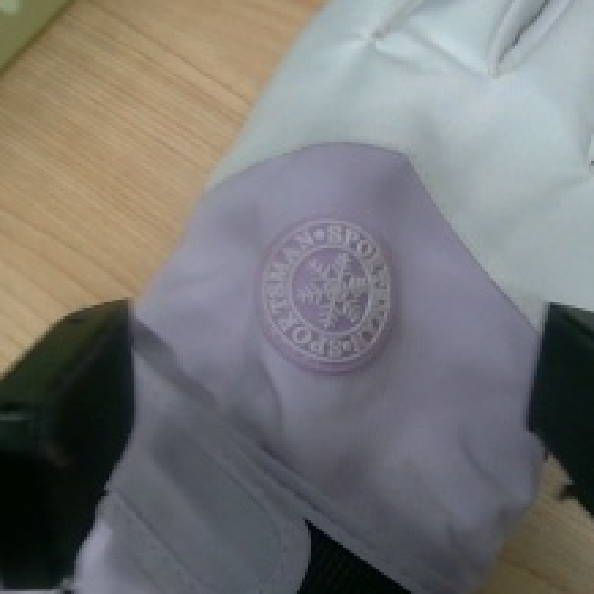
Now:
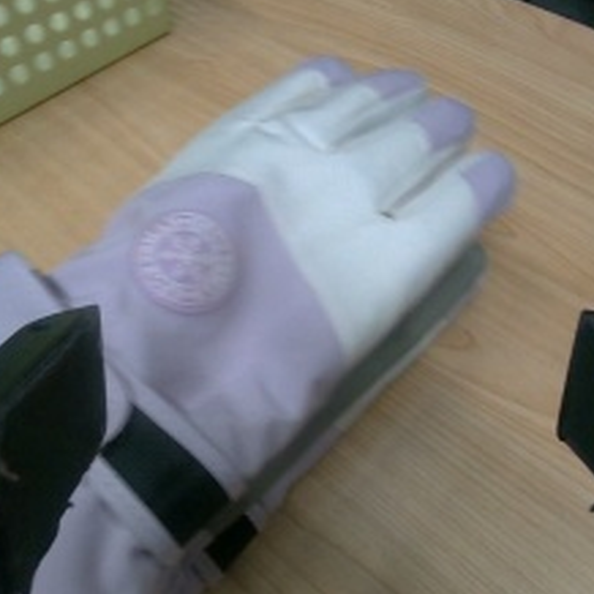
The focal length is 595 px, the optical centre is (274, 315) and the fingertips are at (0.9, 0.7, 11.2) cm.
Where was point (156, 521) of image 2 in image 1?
out of view
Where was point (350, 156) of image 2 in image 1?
[526, 75]
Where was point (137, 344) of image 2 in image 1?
[293, 430]
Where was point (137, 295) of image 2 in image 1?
[278, 361]
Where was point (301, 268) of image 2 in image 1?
[485, 268]
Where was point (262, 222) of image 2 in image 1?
[418, 206]
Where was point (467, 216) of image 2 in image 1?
out of view
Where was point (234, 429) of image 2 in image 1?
[452, 533]
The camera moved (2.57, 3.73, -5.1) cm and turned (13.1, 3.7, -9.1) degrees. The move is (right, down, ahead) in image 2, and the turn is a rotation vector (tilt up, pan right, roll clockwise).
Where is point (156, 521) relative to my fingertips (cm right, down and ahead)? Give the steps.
Match in image 1: out of view, so can't triangulate
Depth: about 12.8 cm
Right of the camera = (x - centre x) * depth / focal length = (156 - 274) * 12.8 / 595 = -2.5 cm
Down from the camera = (y - centre y) * depth / focal length = (521 - 315) * 12.8 / 595 = 4.4 cm
From the fingertips = (right, down, depth) - fingertips = (-2.5, 4.4, 12.8) - (0.9, 0.7, 11.2) = (-3.4, 3.7, 1.6) cm
Between the fingers? no
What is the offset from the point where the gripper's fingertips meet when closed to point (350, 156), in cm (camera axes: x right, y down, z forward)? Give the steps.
Match in image 1: (526, 75)
Lens distortion: small
With the camera's turn undone = (526, 75) rotated by (-13.1, -3.7, 9.1) degrees = (491, 261)
Parallax in x = 491 - 350 = 141 px
Pixels from centre = 491 - 274 = 217 px
Depth = (focal length * move right - pixels from centre * move ahead) / parallax = (595 * 2.57 - 217 * (-5.1)) / 141 = (1529.15 - (-1106.7)) / 141 = 2635.85 / 141 = 18.7 cm
Right of the camera = (x - centre x) * depth / focal length = (350 - 274) * 18.7 / 595 = 2.4 cm
Down from the camera = (y - centre y) * depth / focal length = (156 - 315) * 18.7 / 595 = -5.0 cm
From the fingertips = (right, down, depth) - fingertips = (2.4, -5.0, 18.7) - (0.9, 0.7, 11.2) = (1.5, -5.7, 7.5) cm
Between the fingers? no
